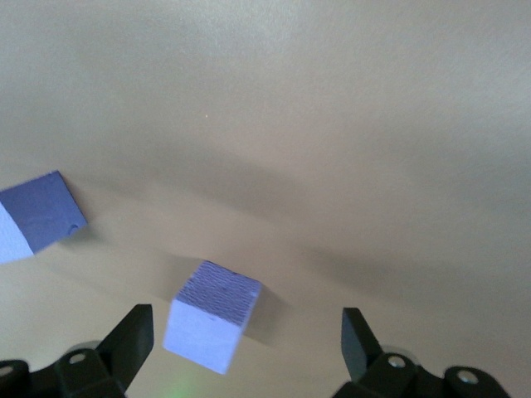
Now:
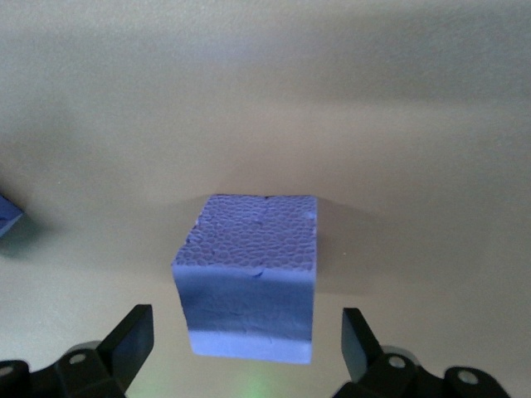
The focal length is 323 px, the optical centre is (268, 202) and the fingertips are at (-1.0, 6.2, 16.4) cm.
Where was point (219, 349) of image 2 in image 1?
[178, 350]
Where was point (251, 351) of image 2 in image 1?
[195, 357]
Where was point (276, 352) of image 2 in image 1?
[209, 362]
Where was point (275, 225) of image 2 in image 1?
[232, 294]
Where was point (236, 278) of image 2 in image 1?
[202, 317]
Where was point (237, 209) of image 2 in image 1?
[216, 276]
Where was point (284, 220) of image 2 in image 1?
[238, 293]
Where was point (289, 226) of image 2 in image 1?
[239, 297]
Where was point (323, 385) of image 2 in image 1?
[229, 389]
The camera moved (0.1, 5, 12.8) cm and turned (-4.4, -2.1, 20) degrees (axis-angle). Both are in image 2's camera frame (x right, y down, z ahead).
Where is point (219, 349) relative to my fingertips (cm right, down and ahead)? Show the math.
In image 1: (178, 350)
Lens distortion: small
Without the rotation = (178, 350) rotated by (4.4, 2.1, -20) degrees = (243, 339)
Shift in x = 243 − 219 = 24 px
Pixels from centre = 243 − 268 = -25 px
Depth = (focal length × move right − pixels from centre × move ahead) / shift = (323 × 0.1 − (-25) × 12.8) / 24 = (32.3 − (-320)) / 24 = 352.3 / 24 = 14.7 cm
Right of the camera = (x − centre x) × depth / focal length = (219 − 268) × 14.7 / 323 = -2.2 cm
Down from the camera = (y − centre y) × depth / focal length = (349 − 202) × 14.7 / 323 = 6.7 cm
Offset = (right, down, depth) − fingertips = (-2.2, 6.7, 14.7) − (-1.0, 6.2, 16.4) = (-1.2, 0.5, -1.7) cm
Between the fingers? yes
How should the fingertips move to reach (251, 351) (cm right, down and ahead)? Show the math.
In image 1: (195, 357)
Lens distortion: small, but the shift is too small to rely on once the turn is undone
Depth ≈ 15.2 cm
Right of the camera = (x − centre x) × depth / focal length = (251 − 268) × 15.2 / 323 = -0.8 cm
Down from the camera = (y − centre y) × depth / focal length = (351 − 202) × 15.2 / 323 = 7.0 cm
Offset = (right, down, depth) − fingertips = (-0.8, 7.0, 15.2) − (-1.0, 6.2, 16.4) = (0.2, 0.8, -1.2) cm
Between the fingers? yes
